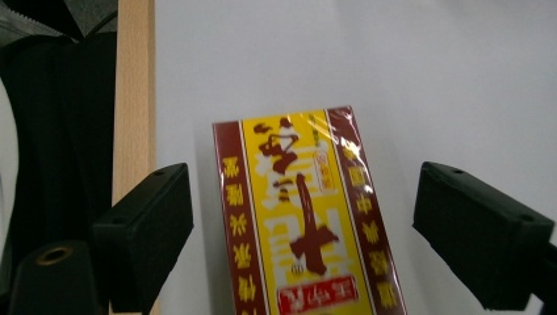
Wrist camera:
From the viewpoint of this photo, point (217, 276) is 12.5cm away.
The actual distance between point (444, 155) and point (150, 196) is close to 14.3cm.
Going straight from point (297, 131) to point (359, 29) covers 9.0cm.
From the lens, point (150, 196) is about 7.1cm away.
